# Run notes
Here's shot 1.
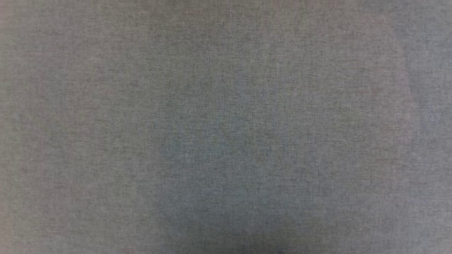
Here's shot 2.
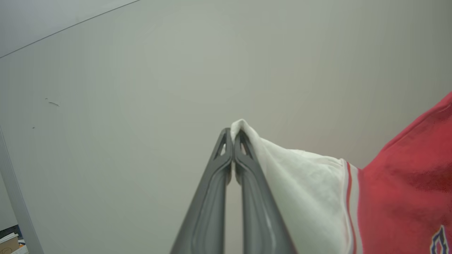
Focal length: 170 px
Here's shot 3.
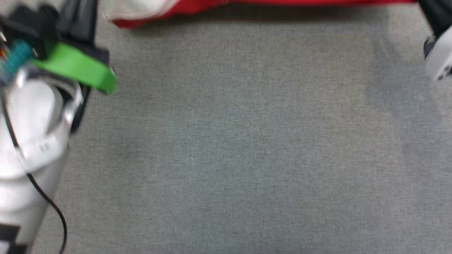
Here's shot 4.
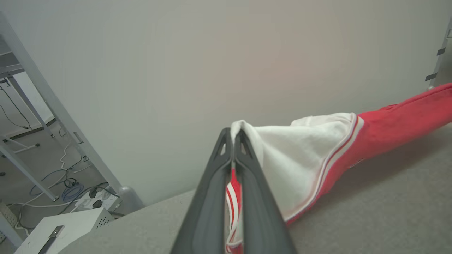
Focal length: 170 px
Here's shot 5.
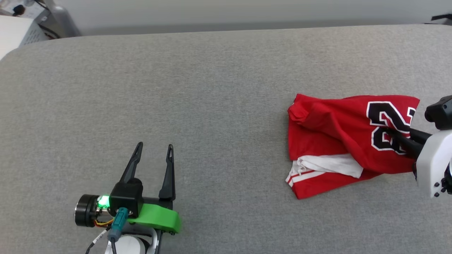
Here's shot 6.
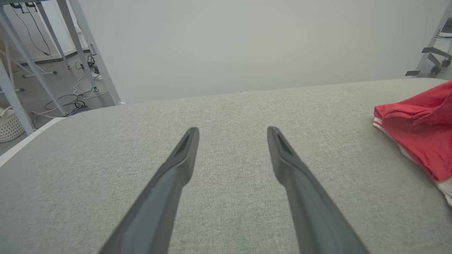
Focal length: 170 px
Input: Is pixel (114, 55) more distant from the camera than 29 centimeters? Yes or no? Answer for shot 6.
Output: yes
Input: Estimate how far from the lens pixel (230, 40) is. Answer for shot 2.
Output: 41.3 centimeters
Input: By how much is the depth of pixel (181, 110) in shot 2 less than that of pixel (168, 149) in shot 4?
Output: 11.2 centimeters
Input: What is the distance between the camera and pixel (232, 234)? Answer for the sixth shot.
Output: 15.9 centimeters
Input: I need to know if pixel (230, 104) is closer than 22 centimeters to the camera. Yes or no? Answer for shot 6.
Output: no
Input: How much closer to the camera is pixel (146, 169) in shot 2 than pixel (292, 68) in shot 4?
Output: 6.6 centimeters
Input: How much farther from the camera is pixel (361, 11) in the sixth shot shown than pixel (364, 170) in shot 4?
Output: 27.3 centimeters
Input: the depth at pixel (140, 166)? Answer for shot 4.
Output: 50.7 centimeters
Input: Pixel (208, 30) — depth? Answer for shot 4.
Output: 38.6 centimeters
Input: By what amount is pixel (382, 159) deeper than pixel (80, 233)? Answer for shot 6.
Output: 4.7 centimeters
